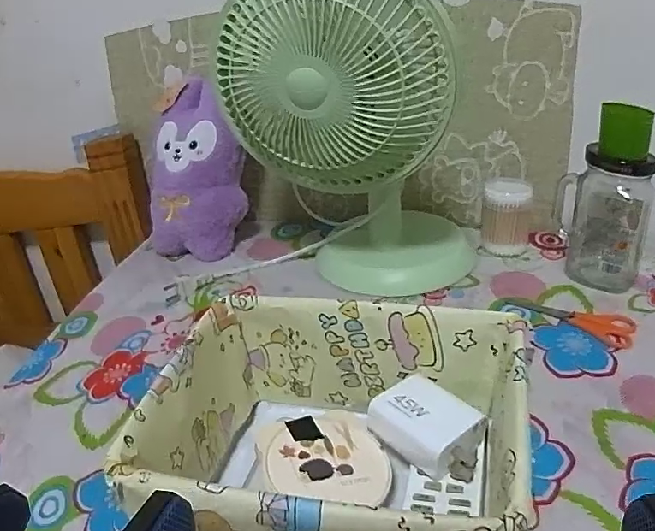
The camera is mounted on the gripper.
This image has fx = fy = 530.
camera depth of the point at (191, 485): 20.7 centimetres
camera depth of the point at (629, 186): 42.6 centimetres
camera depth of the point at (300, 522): 19.3 centimetres
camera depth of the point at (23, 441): 37.8 centimetres
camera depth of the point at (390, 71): 37.2 centimetres
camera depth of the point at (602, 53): 50.4 centimetres
